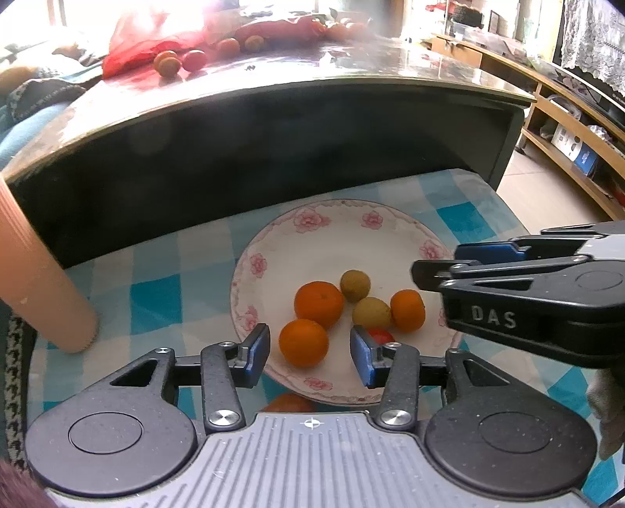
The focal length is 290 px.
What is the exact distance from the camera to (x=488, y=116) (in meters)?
0.282

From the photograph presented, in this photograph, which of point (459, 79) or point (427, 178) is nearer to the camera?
point (459, 79)

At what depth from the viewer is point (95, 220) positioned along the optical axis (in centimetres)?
23.5

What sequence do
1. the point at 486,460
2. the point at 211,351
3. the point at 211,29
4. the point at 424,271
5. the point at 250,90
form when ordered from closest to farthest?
the point at 486,460
the point at 211,351
the point at 424,271
the point at 250,90
the point at 211,29

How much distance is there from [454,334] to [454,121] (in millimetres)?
240

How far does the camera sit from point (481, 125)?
0.960ft

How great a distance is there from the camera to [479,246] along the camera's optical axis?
0.540 ft

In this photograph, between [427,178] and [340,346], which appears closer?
[340,346]

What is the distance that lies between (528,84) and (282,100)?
148.6 cm

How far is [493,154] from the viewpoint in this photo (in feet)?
1.120

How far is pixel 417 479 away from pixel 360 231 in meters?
0.244

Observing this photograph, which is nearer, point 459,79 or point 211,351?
point 211,351

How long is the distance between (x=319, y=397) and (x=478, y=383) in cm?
11.2

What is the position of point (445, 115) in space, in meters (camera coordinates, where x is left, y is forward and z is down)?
(-0.147, 0.268, -0.164)

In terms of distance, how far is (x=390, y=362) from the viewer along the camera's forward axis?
0.343 feet

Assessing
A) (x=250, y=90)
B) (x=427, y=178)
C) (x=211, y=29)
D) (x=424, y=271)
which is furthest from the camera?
(x=211, y=29)

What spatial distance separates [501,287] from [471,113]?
28.4cm

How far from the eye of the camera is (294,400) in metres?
0.164

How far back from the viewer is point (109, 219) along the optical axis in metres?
0.242

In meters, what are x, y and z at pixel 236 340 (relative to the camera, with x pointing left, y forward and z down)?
(0.060, 0.223, 0.061)

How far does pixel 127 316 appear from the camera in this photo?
231mm

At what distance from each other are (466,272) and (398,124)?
8.10 inches

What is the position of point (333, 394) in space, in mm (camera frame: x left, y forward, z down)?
(-13, 171, 81)
